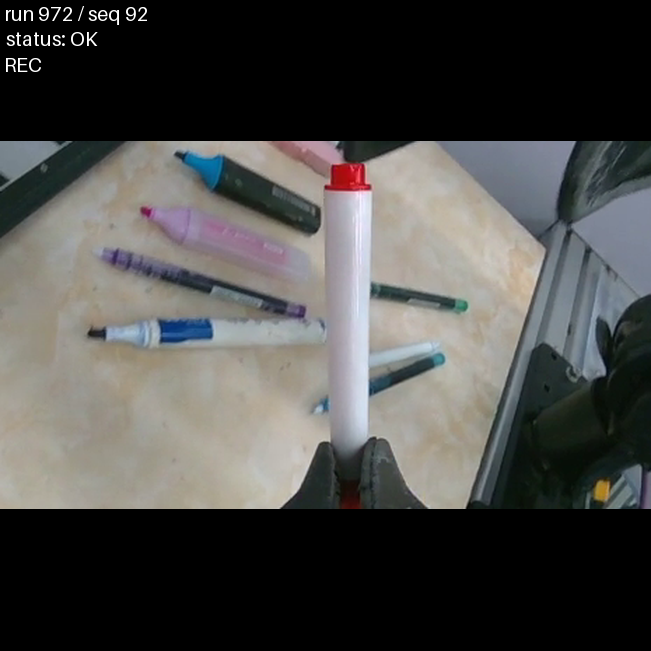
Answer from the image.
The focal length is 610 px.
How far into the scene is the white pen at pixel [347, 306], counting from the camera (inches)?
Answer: I'd say 5.1 inches.
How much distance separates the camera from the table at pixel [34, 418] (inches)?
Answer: Roughly 10.1 inches from the viewpoint.
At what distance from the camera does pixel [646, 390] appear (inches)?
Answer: 12.5 inches, roughly.
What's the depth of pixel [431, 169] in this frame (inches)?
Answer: The depth is 21.9 inches.
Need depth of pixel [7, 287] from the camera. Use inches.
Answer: Around 11.1 inches.
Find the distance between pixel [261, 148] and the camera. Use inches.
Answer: Pixel [261, 148] sits about 17.1 inches away.
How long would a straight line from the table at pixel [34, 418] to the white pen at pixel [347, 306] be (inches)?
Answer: Somewhere around 7.2 inches.
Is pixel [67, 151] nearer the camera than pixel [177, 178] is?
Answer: Yes
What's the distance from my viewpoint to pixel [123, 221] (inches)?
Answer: That's 13.3 inches.
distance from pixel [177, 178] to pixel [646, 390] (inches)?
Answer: That's roughly 11.7 inches.
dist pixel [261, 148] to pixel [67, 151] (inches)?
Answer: I get 5.9 inches.
